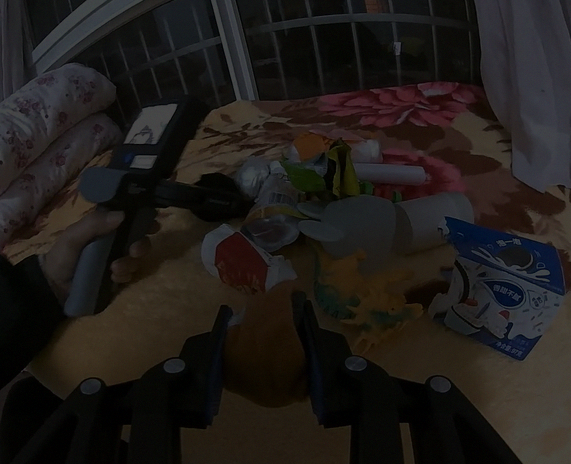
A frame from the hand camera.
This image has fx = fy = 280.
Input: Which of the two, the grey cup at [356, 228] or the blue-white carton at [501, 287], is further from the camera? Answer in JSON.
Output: {"answer": "grey cup"}
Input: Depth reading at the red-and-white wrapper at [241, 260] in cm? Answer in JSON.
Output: {"answer_cm": 20.8}
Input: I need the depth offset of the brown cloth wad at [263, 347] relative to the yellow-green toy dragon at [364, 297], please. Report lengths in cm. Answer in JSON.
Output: {"answer_cm": -6.6}
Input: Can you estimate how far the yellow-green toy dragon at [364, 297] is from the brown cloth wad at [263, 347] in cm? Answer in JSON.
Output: {"answer_cm": 8.5}
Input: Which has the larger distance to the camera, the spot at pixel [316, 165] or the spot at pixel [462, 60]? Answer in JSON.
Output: {"answer": "spot at pixel [462, 60]"}
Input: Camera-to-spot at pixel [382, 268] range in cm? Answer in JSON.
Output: {"answer_cm": 21.9}
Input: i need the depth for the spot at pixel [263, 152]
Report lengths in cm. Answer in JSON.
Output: {"answer_cm": 45.9}
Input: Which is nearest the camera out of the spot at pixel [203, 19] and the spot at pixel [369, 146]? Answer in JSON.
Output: {"answer": "spot at pixel [369, 146]"}
